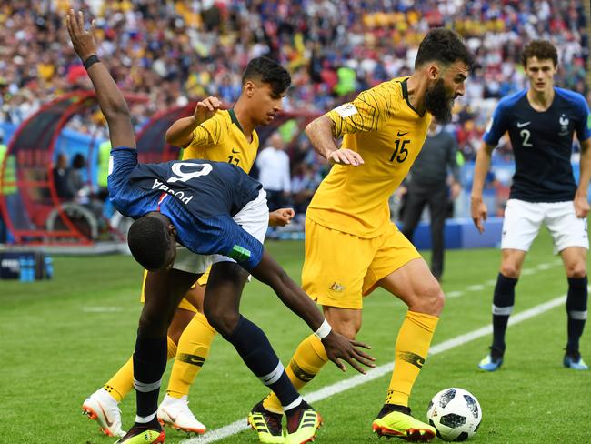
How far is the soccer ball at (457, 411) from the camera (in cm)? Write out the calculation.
Edges: (426, 415), (482, 415)
Real size ≈ 29.2 cm
Apparent size = 482 - 426 = 56 px
Focal length ≈ 2220 px
Depth = focal length · real size / apparent size = 2220 · 29.2 / 56 = 1157.6 cm
